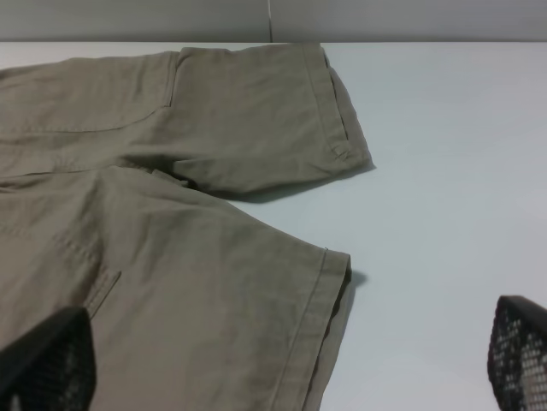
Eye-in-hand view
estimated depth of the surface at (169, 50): 68.7 cm
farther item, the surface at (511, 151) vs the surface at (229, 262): the surface at (511, 151)
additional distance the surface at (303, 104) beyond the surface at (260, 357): 17.4 cm
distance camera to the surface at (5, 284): 43.7 cm
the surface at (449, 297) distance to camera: 43.3 cm
